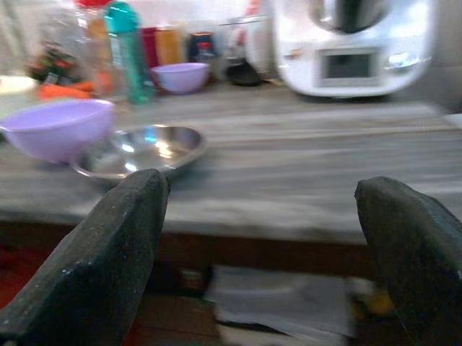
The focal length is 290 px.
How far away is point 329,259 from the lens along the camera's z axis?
0.830 ft

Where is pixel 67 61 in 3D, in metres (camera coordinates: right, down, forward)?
(-0.462, -0.310, 0.830)

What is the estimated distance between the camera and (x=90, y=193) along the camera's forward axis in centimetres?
32.1

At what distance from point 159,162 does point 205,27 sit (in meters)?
0.604

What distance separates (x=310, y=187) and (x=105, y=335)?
0.255 m

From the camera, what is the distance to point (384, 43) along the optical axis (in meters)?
0.539

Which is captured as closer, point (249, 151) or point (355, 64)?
point (249, 151)

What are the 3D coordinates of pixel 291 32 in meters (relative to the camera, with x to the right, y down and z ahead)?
(0.127, -0.281, 0.593)

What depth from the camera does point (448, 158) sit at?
32.5cm

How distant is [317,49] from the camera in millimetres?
572

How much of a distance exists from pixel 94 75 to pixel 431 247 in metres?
0.654

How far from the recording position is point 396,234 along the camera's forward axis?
0.078 m

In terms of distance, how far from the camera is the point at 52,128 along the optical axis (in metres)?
0.337

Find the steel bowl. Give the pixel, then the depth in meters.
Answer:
[140,150], 0.386 meters

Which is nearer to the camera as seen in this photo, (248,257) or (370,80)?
(248,257)

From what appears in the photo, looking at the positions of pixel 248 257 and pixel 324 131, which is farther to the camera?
pixel 324 131

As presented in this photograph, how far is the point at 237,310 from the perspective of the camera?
2.337 feet

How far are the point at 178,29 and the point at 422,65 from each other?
1.970 feet
